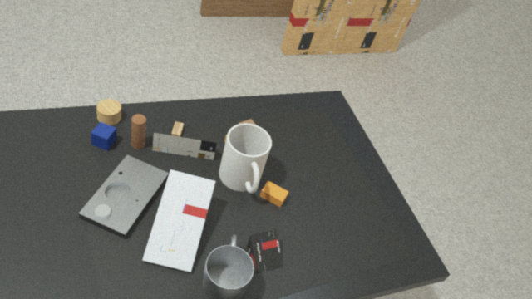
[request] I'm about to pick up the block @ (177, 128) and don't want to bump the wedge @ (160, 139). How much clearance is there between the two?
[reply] Roughly 0.4 inches
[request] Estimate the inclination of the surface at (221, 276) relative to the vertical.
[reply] Roughly 90 deg
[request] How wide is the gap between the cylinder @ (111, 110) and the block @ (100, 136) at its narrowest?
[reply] Roughly 1.0 inches
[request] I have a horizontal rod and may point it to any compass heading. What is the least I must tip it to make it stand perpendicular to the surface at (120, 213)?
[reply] Roughly 90 deg
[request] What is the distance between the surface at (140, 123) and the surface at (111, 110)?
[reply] Roughly 4.1 inches
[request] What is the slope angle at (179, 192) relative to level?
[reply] Roughly 22 deg
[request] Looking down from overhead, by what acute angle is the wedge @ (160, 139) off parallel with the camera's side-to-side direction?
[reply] Roughly 1 deg
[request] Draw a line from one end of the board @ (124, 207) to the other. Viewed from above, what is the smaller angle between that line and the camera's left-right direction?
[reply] Roughly 70 deg
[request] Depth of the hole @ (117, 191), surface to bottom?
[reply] Roughly 0.4 inches
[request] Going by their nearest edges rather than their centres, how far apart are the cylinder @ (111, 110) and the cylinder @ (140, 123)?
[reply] Roughly 2.3 inches
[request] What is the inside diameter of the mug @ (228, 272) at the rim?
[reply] Roughly 3.0 inches
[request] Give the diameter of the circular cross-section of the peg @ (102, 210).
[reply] Roughly 1.0 inches
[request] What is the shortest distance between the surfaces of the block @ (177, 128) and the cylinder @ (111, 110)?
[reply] Roughly 4.4 inches
